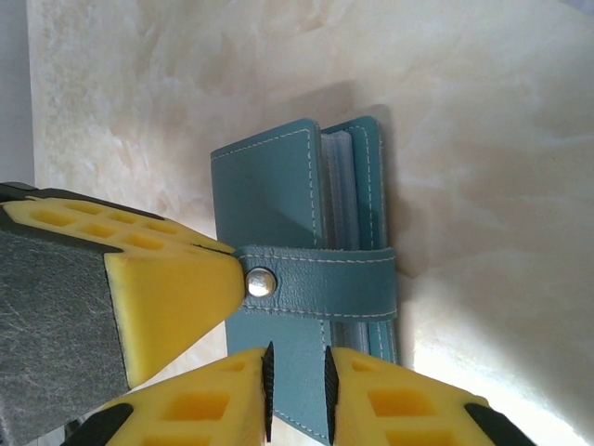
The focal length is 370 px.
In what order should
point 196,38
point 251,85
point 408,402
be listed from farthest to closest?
point 196,38
point 251,85
point 408,402

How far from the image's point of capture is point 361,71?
0.122m

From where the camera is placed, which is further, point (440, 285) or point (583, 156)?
point (440, 285)

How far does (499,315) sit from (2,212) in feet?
0.426

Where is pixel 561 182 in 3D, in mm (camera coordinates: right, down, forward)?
(63, -11, 86)

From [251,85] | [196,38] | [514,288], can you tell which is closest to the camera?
[514,288]

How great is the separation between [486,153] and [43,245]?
11.1 centimetres

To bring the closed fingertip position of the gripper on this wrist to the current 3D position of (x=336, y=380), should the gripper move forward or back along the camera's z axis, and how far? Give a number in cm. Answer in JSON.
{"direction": "back", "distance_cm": 2.0}

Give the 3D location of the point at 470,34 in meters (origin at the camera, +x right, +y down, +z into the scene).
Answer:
(0.047, -0.052, 0.097)

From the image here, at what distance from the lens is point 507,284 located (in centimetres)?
9.6

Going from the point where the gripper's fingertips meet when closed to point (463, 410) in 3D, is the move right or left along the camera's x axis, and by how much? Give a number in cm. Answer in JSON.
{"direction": "right", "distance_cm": 2.7}

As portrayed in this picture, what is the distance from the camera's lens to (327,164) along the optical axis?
0.112 m

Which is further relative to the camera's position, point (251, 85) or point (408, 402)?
point (251, 85)

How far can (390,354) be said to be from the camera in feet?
0.380

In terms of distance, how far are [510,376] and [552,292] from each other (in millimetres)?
26

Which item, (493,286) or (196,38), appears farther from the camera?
(196,38)

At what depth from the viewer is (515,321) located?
0.095 m

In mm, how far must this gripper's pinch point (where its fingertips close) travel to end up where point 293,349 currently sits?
30

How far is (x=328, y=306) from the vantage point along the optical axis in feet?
0.346

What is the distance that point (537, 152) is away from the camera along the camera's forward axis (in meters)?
0.089

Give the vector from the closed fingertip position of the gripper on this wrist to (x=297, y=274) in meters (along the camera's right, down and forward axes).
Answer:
(-0.001, -0.021, 0.014)

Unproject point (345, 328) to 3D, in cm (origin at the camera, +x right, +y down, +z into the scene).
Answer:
(1.5, 3.2, 11.5)

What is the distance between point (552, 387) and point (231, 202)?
0.114m

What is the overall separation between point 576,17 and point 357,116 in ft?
0.200

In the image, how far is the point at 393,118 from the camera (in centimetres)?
11.5

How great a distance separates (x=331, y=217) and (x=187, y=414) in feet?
0.220

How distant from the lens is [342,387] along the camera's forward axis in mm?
69
